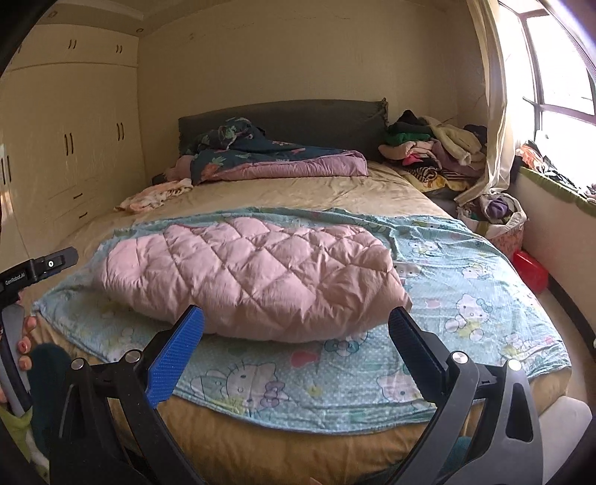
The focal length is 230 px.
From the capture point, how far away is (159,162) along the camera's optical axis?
2.397 m

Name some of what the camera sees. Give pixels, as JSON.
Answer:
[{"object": "window", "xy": [558, 75]}]

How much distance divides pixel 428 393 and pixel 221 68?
2828 mm

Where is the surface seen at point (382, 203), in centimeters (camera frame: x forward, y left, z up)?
(90.7, -36.2, 17.4)

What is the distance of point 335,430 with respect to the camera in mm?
205

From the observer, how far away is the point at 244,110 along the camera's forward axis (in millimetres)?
1981

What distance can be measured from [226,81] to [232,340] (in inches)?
102.34

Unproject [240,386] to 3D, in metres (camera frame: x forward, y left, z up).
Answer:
(0.265, 0.078, -0.195)

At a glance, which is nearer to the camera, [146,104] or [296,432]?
[296,432]

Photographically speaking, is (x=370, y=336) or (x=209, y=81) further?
(x=209, y=81)

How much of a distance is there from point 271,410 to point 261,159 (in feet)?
4.701

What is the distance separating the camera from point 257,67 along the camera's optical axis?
1.863 metres

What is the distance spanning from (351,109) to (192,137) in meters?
1.628

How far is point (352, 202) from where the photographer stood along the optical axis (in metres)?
0.929

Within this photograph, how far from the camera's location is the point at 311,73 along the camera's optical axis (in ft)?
6.118

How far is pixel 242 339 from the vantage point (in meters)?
0.338

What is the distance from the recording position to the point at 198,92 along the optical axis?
1.995 metres

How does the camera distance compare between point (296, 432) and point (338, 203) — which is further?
point (338, 203)
